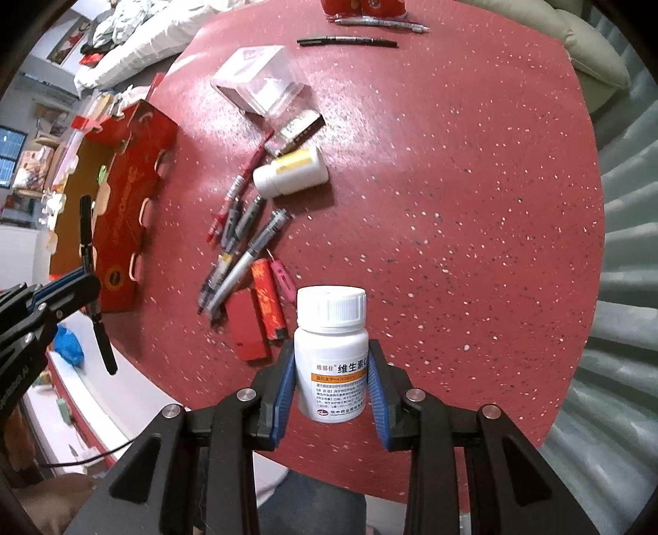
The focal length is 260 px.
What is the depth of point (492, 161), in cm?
22.8
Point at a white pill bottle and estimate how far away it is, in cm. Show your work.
Location: (330, 335)
Endpoints: (295, 354), (367, 354)
Span in the image = 367 - 295 = 72 px
Real span ≈ 3.0 cm
Depth = focal length · real span / span in the image = 260 · 3.0 / 72 = 10.8 cm
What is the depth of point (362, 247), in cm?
25.7
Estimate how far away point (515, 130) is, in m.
0.218
